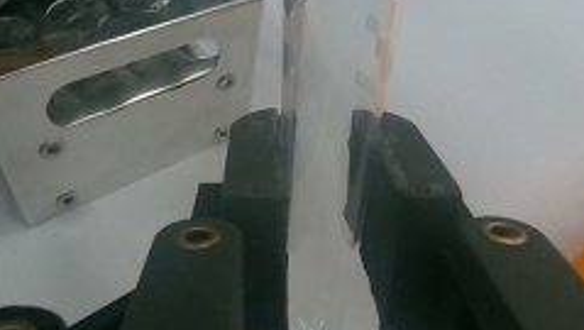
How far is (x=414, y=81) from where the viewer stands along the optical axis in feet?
0.93

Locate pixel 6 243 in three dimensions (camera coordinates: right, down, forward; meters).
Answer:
(-0.107, 0.029, 0.195)

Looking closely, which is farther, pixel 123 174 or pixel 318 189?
pixel 123 174

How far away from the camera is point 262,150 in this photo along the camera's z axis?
8.6 cm

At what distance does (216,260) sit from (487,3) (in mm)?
326

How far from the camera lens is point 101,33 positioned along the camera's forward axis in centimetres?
16.5

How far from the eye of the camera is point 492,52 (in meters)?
0.31

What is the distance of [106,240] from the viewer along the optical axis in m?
0.20

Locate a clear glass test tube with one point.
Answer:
(338, 25)

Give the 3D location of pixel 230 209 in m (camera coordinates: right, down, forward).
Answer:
(-0.009, 0.006, 0.077)

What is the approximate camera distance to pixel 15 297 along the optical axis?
183 millimetres

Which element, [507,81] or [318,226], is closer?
[318,226]

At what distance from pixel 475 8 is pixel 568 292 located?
30.9 cm

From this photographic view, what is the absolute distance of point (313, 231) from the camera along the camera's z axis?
0.09 metres

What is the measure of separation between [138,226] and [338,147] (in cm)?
14.9

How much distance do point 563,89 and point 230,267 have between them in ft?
0.93

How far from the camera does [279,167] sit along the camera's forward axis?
8.2 centimetres

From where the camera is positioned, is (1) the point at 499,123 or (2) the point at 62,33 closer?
(2) the point at 62,33
